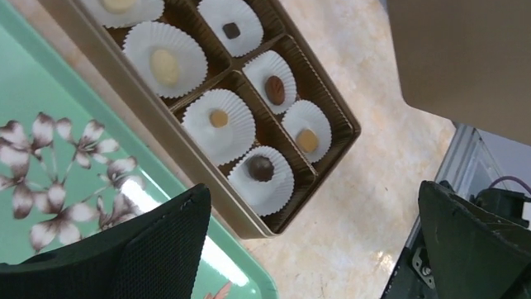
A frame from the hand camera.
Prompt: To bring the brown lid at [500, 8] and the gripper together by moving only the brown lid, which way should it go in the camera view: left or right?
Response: left

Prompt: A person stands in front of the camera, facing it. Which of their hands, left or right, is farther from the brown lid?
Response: right

